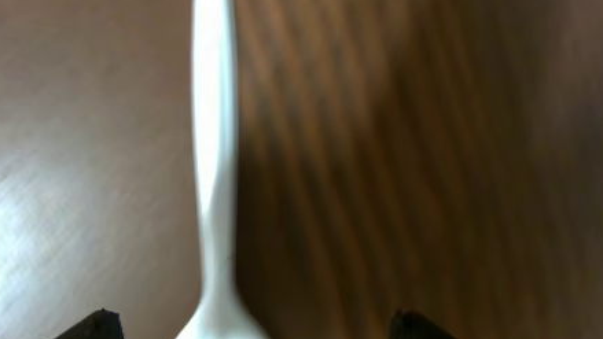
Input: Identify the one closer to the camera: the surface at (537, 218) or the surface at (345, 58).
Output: The closer one is the surface at (345, 58).
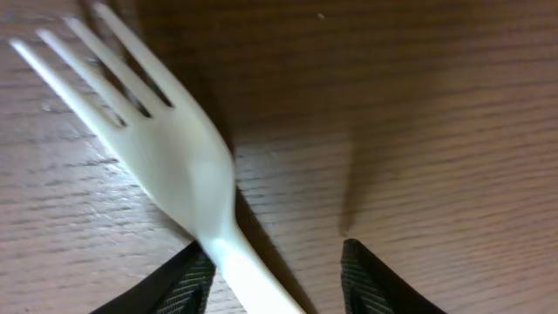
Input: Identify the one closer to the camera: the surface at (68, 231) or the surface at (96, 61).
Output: The closer one is the surface at (96, 61).
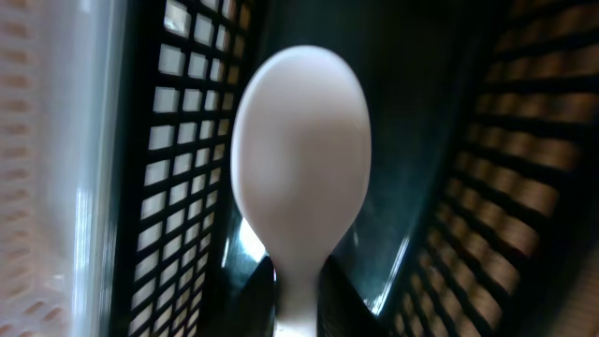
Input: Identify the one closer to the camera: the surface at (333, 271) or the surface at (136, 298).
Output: The closer one is the surface at (333, 271).
